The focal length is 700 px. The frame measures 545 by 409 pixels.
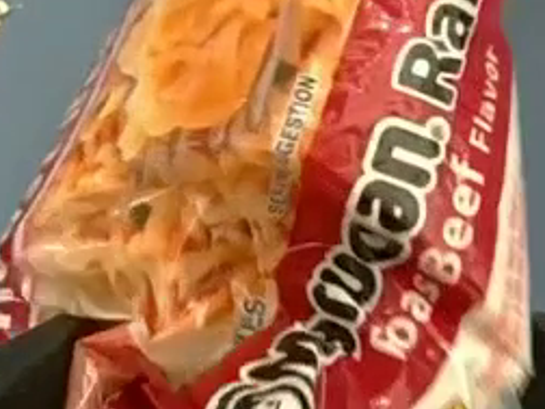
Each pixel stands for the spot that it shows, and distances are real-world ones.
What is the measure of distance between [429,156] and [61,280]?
5.3 cm

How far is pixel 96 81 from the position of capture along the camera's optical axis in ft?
0.36

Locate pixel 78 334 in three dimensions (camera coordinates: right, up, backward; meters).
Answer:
(-0.028, -0.019, -0.100)

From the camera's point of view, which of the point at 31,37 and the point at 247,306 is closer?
the point at 247,306

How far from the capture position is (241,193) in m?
0.09

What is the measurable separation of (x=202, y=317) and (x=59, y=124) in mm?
100

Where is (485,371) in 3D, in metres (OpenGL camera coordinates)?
(0.026, -0.021, -0.088)

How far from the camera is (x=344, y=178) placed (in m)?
0.09

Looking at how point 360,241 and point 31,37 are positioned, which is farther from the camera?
point 31,37

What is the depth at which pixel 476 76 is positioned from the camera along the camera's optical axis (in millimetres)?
96

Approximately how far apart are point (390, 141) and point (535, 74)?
6.6 centimetres

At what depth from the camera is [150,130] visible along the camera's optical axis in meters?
0.09

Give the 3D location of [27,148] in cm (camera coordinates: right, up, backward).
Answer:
(-6.2, 1.4, -17.7)

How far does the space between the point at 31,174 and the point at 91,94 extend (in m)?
0.07

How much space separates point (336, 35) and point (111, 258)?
0.04 metres

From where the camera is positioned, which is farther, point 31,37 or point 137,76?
point 31,37

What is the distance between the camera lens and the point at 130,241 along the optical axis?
95mm

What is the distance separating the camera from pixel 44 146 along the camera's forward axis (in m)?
0.17

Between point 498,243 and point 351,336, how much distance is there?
2.3 cm

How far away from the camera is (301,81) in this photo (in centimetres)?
8.9

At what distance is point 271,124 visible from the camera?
0.09 metres
